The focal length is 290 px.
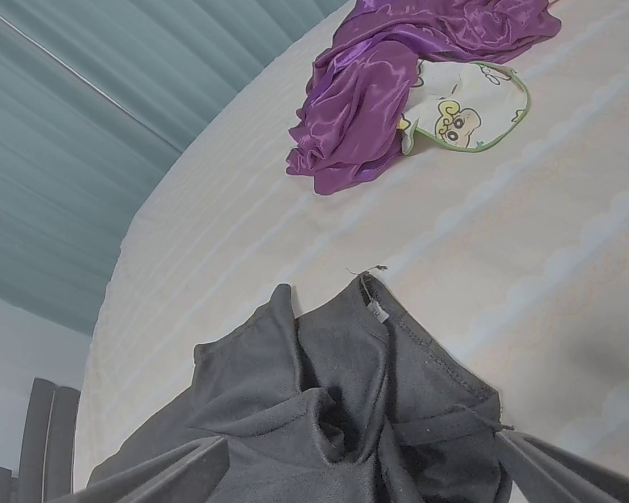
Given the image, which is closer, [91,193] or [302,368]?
[302,368]

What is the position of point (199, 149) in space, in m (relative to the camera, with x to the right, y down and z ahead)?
(-0.398, -0.353, 0.985)

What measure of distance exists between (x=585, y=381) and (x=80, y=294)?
2.463 metres

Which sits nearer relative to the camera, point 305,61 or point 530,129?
point 530,129

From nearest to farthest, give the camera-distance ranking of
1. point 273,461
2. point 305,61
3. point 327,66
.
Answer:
point 273,461 < point 327,66 < point 305,61

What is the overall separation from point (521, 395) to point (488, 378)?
1.9 cm

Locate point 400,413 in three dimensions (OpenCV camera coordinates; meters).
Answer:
(0.045, 0.085, 0.137)

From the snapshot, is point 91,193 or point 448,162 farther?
point 91,193

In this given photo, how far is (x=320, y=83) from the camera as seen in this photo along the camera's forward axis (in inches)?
11.44

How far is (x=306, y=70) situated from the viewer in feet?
2.159

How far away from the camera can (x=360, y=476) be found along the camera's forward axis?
0.123 meters

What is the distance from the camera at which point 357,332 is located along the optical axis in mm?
178

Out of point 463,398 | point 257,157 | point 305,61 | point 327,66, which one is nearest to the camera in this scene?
point 463,398

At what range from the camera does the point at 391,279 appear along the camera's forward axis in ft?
0.663

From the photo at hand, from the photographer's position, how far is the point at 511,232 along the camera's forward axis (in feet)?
0.526

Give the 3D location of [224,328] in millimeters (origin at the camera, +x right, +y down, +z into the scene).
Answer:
(-100, 81, 310)

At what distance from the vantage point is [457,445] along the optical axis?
4.29 inches

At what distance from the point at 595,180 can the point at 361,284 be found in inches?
6.81

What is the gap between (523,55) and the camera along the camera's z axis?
0.234 metres

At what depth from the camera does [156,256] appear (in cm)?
65.2

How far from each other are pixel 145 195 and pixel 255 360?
1.693 meters

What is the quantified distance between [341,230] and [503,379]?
7.10 inches

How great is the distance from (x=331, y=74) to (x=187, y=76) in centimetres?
138.4
